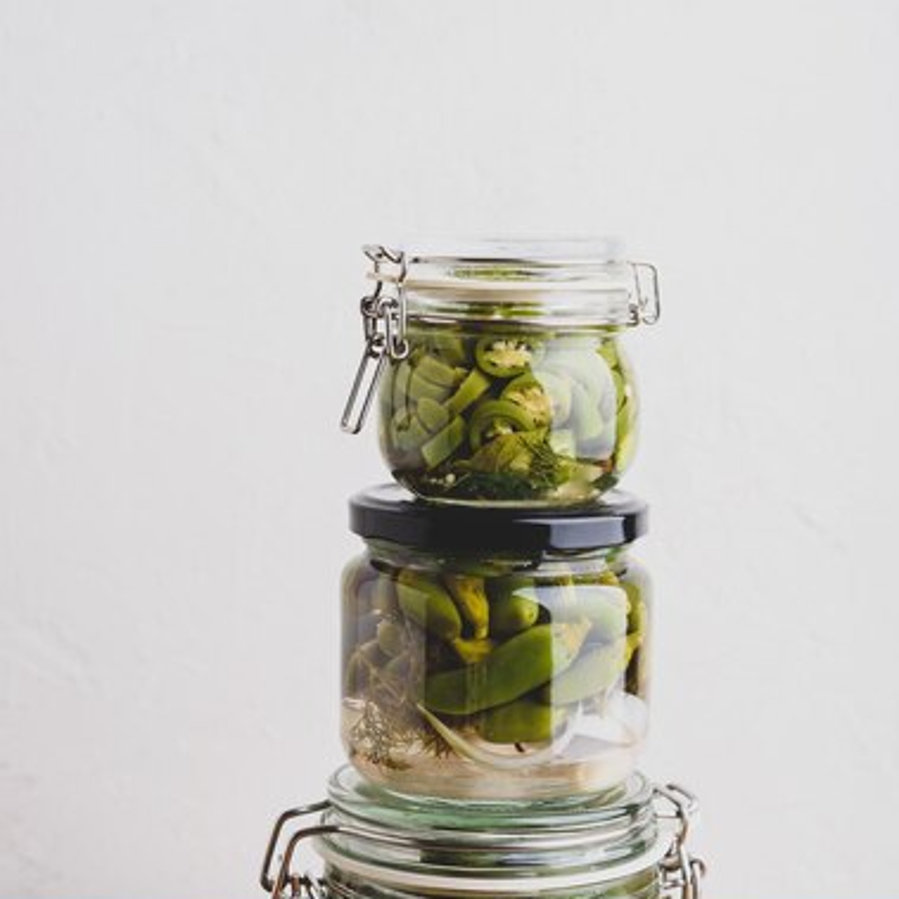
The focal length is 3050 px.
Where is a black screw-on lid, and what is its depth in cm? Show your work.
Position in the image: (496, 523)
Opposite edges: (349, 520), (646, 527)
Apparent span = √((646 − 349)² + (527 − 520)²) = 297 px
Physical span ≈ 8.2 cm
Distance = focal length × physical span ÷ apparent span = 3050 × 8.2 ÷ 297 = 84.2 cm
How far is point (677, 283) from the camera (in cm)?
106.4
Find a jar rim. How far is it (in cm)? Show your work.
Position in the image: (492, 843)
Opposite edges: (316, 838), (672, 843)
Apparent span = √((672 − 316)² + (843 − 838)²) = 356 px
Physical span ≈ 10.0 cm
Distance = focal length × physical span ÷ apparent span = 3050 × 10.0 ÷ 356 = 85.7 cm
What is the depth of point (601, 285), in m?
0.857
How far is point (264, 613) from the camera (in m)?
1.083
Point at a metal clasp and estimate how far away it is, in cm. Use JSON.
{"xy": [689, 897], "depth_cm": 92.3}
